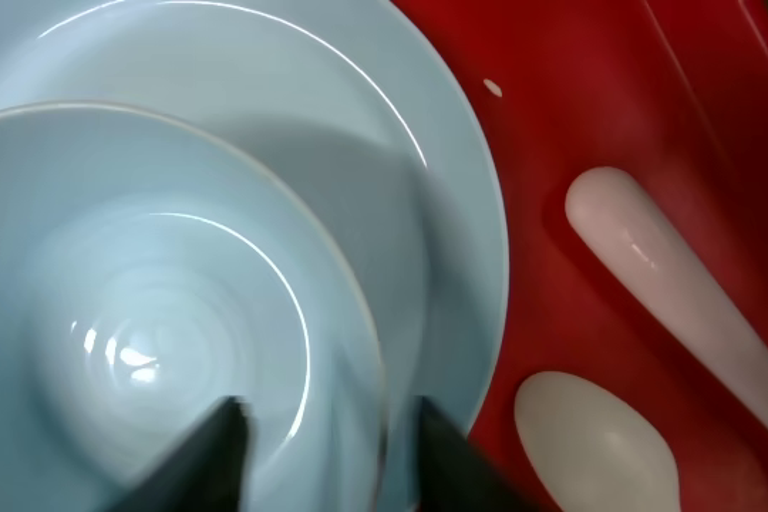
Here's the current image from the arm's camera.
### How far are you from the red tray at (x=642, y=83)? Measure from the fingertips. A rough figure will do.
Looks like 13 cm.

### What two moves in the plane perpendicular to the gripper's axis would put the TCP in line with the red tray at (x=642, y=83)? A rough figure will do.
It's 9 cm right and 6 cm up in the gripper's frame.

